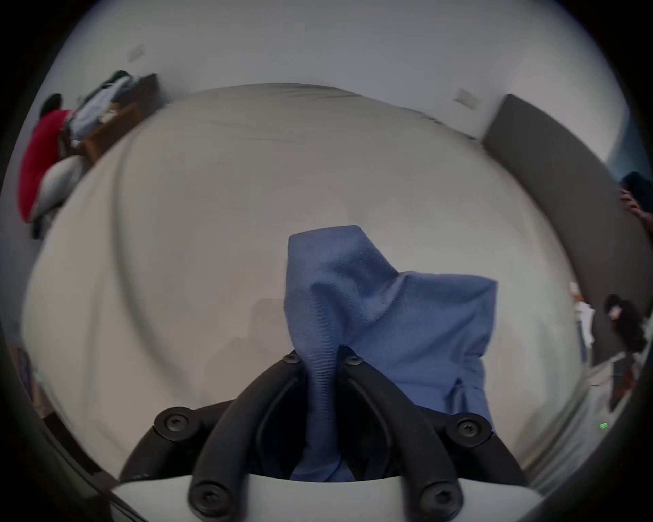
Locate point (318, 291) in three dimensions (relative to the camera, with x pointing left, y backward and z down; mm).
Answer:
(5, -117, 18)

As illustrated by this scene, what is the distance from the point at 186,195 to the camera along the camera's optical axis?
251mm

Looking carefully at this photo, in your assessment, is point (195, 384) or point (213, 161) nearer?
point (195, 384)

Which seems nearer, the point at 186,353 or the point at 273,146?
the point at 186,353

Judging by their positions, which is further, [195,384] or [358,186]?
[358,186]

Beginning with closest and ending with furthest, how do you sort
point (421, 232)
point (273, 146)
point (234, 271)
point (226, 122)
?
point (234, 271), point (421, 232), point (273, 146), point (226, 122)

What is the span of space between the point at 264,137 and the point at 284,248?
0.33m

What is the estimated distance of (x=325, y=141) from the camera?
15.57 inches

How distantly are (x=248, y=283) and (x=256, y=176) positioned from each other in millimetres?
196

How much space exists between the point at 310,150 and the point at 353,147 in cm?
10.8

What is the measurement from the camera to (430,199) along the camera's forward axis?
13.19 inches

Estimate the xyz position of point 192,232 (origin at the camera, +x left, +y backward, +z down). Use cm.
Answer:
(18.0, -21.8, -3.9)

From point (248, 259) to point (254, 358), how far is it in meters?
0.11

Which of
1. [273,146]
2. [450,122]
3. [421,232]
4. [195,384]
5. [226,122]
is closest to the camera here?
[195,384]

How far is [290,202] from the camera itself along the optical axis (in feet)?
0.88

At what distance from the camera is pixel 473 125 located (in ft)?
2.79

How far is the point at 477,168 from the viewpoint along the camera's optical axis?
1.803ft

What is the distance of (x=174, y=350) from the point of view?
145 millimetres

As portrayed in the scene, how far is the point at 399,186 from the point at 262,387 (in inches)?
14.75

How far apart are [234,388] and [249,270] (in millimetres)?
125

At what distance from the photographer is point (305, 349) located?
9.7cm

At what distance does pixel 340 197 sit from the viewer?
288 mm

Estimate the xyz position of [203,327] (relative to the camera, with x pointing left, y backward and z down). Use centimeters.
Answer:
(12.5, -16.4, 6.6)
